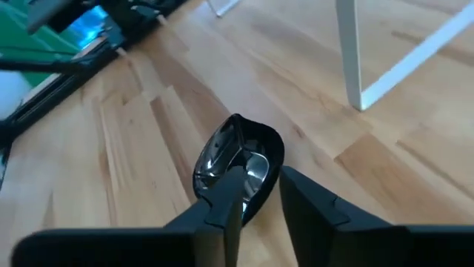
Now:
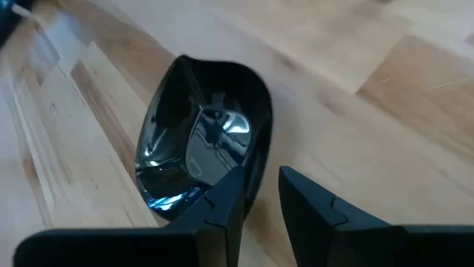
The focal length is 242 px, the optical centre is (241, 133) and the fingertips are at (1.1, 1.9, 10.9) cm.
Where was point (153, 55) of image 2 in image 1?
[214, 107]
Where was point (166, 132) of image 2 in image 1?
[221, 155]
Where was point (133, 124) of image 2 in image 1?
[190, 148]
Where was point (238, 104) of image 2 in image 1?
[265, 151]
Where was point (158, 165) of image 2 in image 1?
[213, 176]
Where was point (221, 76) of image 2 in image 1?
[258, 132]
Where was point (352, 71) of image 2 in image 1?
[335, 145]
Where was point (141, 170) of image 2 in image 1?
[203, 176]
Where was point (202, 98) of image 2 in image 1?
[242, 142]
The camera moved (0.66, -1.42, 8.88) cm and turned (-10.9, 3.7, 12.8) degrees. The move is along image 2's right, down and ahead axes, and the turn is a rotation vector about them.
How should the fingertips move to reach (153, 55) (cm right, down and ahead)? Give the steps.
In image 1: (214, 107)
Lens distortion: small
With the camera's turn undone = (214, 107) rotated by (10.9, -3.7, -12.8) degrees = (186, 68)
Disparity in x = 186 - 153 = 33 px
Pixels from centre = 186 - 241 = -55 px
Depth = (focal length * move right - pixels from centre * move ahead) / disparity = (242 * 0.66 - (-55) * 8.88) / 33 = (159.72 - (-488.4)) / 33 = 648.12 / 33 = 19.6 cm
Right of the camera = (x - centre x) * depth / focal length = (153 - 241) * 19.6 / 242 = -7.1 cm
Down from the camera = (y - centre y) * depth / focal length = (55 - 133) * 19.6 / 242 = -6.3 cm
From the fingertips = (right, down, depth) - fingertips = (-7.1, -6.3, 19.6) - (1.1, 1.9, 10.9) = (-8.2, -8.2, 8.7) cm
Would the fingertips close on that exact spot? no
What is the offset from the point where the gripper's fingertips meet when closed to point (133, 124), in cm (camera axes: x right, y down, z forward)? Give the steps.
In image 1: (190, 148)
Lens distortion: small
With the camera's turn undone = (190, 148) rotated by (10.9, -3.7, -12.8) degrees = (173, 115)
Disparity in x = 173 - 133 = 40 px
Pixels from centre = 173 - 241 = -68 px
Depth = (focal length * move right - pixels from centre * move ahead) / disparity = (242 * 0.66 - (-68) * 8.88) / 40 = (159.72 - (-603.84)) / 40 = 763.56 / 40 = 19.1 cm
Right of the camera = (x - centre x) * depth / focal length = (133 - 241) * 19.1 / 242 = -8.5 cm
Down from the camera = (y - centre y) * depth / focal length = (124 - 133) * 19.1 / 242 = -0.7 cm
From the fingertips = (right, down, depth) - fingertips = (-8.5, -0.7, 19.1) - (1.1, 1.9, 10.9) = (-9.6, -2.6, 8.2) cm
Would the fingertips close on that exact spot? no
